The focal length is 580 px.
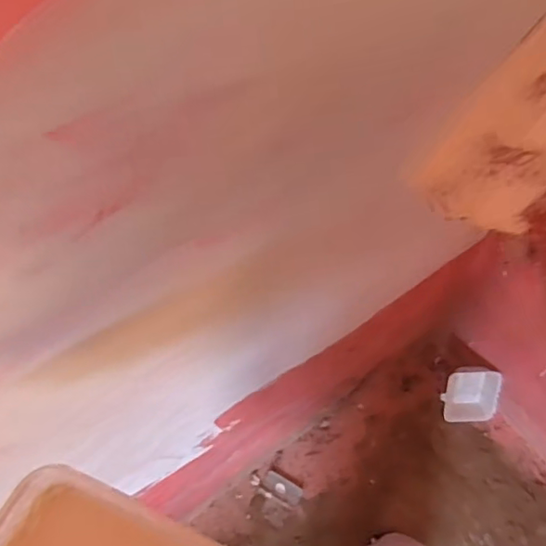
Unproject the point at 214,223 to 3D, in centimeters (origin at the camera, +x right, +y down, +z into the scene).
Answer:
(-4.5, -3.6, 45.5)

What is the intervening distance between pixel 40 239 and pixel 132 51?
0.124m

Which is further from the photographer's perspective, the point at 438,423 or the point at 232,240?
the point at 438,423

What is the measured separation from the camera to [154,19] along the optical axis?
0.277m

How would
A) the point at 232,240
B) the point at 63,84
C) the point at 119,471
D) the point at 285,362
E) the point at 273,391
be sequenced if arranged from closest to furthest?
the point at 63,84 < the point at 232,240 < the point at 119,471 < the point at 285,362 < the point at 273,391

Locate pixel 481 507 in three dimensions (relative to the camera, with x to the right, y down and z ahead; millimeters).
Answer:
(563, 636, 1476)

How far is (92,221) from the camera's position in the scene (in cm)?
36.4

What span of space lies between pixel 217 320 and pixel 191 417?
0.929 feet

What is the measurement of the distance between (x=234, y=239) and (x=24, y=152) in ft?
0.711

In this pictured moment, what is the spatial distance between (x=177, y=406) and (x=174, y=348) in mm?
188

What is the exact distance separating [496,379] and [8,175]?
1423mm

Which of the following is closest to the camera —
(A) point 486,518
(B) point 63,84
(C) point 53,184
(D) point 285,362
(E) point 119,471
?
(B) point 63,84

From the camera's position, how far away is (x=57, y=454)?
588mm

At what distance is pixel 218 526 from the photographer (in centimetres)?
146.1

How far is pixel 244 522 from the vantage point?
1.480 m

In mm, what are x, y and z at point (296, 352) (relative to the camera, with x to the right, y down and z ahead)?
(38, 129, 907)

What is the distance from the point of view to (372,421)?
157.5cm

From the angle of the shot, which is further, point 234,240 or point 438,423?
point 438,423

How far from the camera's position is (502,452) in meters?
1.491

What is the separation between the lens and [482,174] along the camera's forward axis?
1.139 feet

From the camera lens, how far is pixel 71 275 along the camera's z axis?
1.282 ft

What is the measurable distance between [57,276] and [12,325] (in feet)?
0.154

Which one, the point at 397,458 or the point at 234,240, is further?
the point at 397,458
